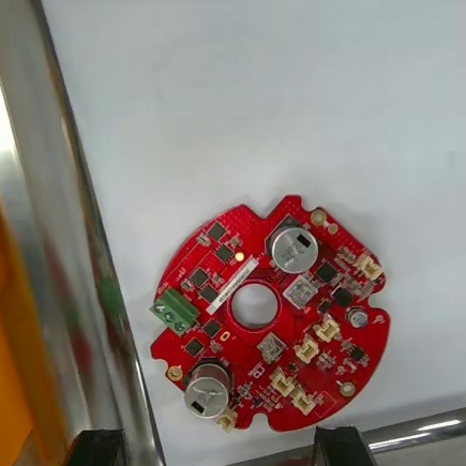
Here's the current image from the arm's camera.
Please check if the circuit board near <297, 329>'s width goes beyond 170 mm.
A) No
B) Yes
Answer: A) No
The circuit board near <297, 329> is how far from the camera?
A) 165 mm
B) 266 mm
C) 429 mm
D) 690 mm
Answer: A) 165 mm
